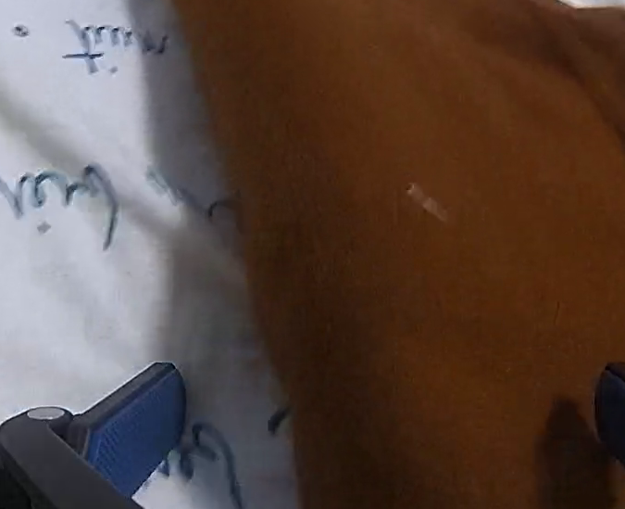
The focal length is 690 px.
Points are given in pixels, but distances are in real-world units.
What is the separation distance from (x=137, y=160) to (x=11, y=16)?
2.66 inches

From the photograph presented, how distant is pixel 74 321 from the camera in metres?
0.146

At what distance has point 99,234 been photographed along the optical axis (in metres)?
0.161

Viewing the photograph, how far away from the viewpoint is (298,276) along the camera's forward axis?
0.474 ft

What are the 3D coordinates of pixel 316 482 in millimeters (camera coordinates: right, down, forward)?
(0, 44, 129)

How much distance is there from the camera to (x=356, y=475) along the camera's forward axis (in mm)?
125

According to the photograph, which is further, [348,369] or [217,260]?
[217,260]

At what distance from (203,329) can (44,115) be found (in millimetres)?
71

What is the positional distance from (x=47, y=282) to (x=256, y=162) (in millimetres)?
56

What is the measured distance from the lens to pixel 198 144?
18.9 cm

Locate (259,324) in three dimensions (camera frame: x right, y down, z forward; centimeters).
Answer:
(-1.1, 1.5, 14.8)

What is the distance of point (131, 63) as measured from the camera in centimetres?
19.7

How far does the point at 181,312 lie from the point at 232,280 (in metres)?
0.016

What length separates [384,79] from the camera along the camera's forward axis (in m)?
0.179

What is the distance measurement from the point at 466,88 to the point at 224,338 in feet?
0.339

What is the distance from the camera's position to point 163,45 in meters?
0.209

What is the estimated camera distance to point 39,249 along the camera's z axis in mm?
152

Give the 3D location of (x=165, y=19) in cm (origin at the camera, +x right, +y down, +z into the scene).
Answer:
(-5.0, -7.7, 21.7)
